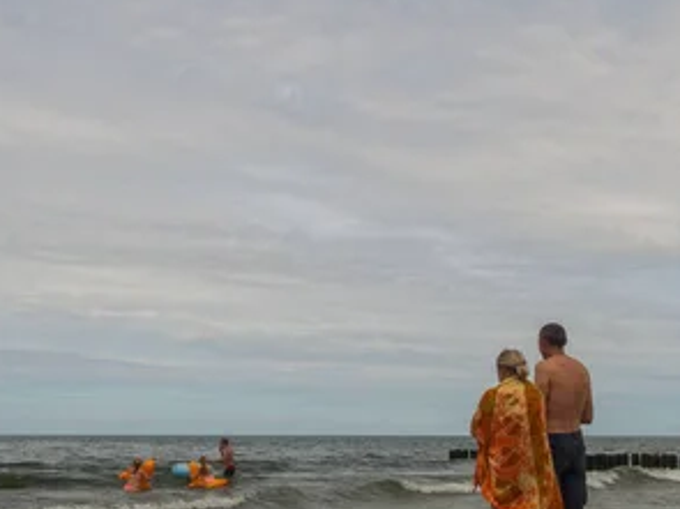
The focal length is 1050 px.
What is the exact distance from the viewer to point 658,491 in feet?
72.0

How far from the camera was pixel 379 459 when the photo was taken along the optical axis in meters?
52.3

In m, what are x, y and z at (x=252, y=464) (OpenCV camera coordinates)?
(-3.56, 8.57, 42.33)

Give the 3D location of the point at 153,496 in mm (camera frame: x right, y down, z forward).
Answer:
(-3615, 4709, 20183)

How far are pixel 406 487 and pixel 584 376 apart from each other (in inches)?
611

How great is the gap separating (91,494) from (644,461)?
2497cm

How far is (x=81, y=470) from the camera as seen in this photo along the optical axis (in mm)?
31552

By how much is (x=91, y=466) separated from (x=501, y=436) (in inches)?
1168

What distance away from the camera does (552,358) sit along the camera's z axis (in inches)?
299

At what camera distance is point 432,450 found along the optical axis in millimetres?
75012

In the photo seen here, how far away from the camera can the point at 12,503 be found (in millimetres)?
19032

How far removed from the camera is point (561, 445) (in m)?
7.43

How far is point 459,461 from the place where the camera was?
4985cm

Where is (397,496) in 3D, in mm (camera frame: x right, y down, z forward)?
(1158, 4872, 20722)

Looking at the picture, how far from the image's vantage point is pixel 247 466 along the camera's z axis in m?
39.9

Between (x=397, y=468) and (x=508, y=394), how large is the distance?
3528 cm

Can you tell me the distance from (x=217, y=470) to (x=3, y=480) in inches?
511

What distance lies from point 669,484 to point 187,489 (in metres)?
12.1
